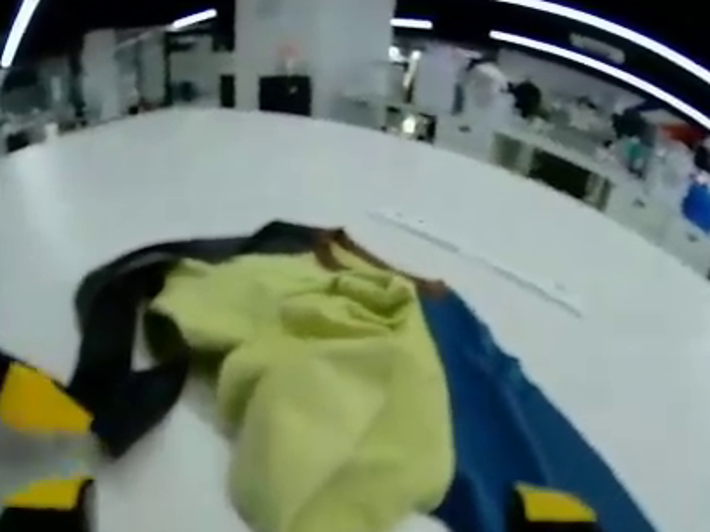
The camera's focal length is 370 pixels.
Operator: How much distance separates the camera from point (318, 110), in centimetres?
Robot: 257.4 cm
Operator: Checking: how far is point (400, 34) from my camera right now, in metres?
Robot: 5.234 m
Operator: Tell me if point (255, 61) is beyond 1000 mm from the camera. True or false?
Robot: True
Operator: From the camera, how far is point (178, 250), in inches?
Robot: 13.1 in
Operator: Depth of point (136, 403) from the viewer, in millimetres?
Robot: 173 mm
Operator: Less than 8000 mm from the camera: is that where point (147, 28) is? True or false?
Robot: True
